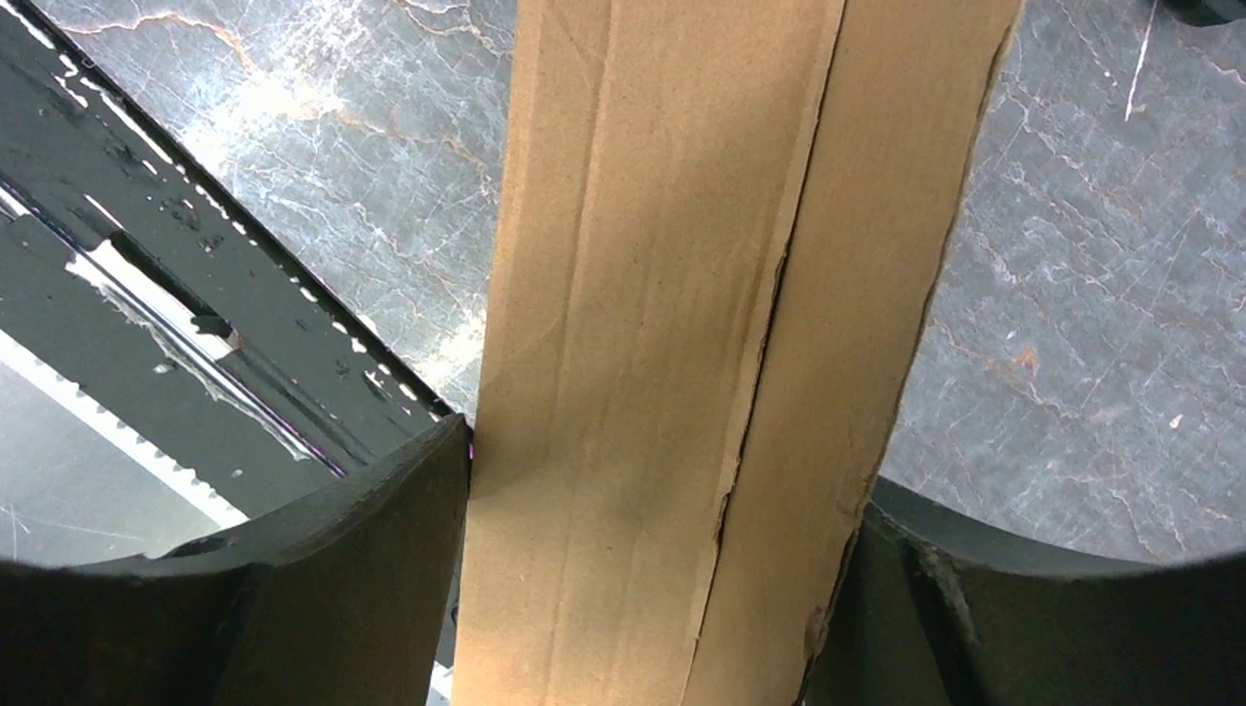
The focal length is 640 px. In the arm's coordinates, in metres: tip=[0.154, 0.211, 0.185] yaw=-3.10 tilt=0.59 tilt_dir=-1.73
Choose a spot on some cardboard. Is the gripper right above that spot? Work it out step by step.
Cardboard: pixel (698, 359)
Spot straight below the gripper: (613, 426)
Error right in the picture ~ 0.017 m
Error up in the picture ~ 0.020 m
Picture right, in the arm's axes = (cos(yaw), sin(yaw)) = (cos(-3.10), sin(-3.10)) = (-0.999, -0.042)
Picture up, in the arm's axes = (-sin(yaw), cos(yaw)) = (0.042, -0.999)
Move = error right * picture right + error up * picture up = 0.017 * (-0.999, -0.042) + 0.020 * (0.042, -0.999) = (-0.016, -0.021) m
New position = tip + move = (0.154, 0.211) + (-0.016, -0.021) = (0.138, 0.190) m
Distance to move = sqrt((-0.016)**2 + (-0.021)**2) = 0.026 m
Lined up (within 0.02 m)? 0.026 >= 0.02, so no
